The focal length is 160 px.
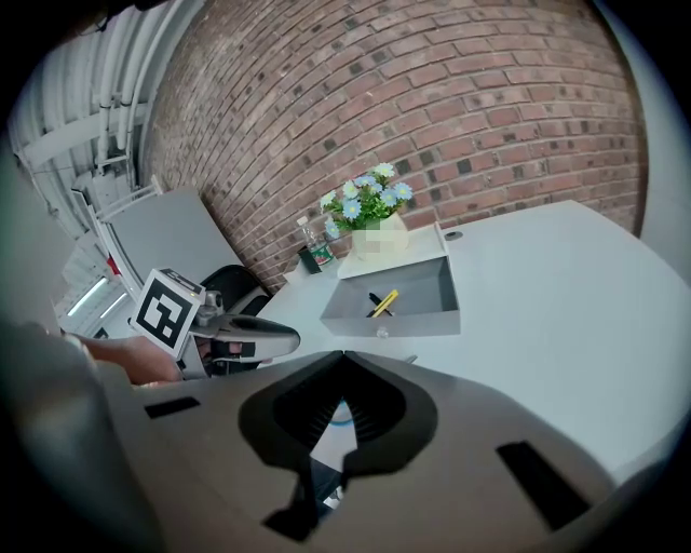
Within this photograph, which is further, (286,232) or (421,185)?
(286,232)

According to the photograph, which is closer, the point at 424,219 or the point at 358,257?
the point at 358,257

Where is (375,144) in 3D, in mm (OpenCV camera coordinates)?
(88, -398, 424)

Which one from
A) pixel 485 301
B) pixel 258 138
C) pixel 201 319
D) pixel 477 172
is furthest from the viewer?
pixel 258 138

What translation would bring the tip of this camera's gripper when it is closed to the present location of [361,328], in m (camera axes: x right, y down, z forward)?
(0.032, 0.046, 0.169)

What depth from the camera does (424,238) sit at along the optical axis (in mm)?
340

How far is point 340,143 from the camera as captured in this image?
0.450m

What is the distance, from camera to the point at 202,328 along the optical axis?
0.427 ft

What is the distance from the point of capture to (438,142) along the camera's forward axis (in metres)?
0.360

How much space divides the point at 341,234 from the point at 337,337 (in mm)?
438

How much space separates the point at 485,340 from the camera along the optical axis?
175mm

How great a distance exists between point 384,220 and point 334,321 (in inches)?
8.66

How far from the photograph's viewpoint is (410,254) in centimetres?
31.5

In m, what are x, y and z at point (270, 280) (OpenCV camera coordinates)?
(-0.500, 0.051, 1.011)

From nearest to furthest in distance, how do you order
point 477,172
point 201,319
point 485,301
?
point 201,319, point 485,301, point 477,172

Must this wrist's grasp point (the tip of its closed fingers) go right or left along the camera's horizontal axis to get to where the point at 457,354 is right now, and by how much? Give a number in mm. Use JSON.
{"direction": "right", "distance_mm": 158}

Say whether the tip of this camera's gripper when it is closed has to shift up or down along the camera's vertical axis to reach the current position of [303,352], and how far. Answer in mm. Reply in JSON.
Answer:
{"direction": "down", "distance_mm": 121}

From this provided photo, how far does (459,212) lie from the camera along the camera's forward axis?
45.4 cm

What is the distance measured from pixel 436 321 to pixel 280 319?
1.538ft

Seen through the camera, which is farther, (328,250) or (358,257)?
(328,250)

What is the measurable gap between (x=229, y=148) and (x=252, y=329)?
2.850 feet

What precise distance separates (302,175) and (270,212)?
0.255 metres

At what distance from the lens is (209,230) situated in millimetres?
731

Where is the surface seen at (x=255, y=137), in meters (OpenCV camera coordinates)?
(-0.375, -0.554, 0.501)

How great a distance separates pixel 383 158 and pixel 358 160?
0.265ft

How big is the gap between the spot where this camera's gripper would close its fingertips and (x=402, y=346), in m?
0.177

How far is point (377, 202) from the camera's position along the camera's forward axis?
11.41 inches
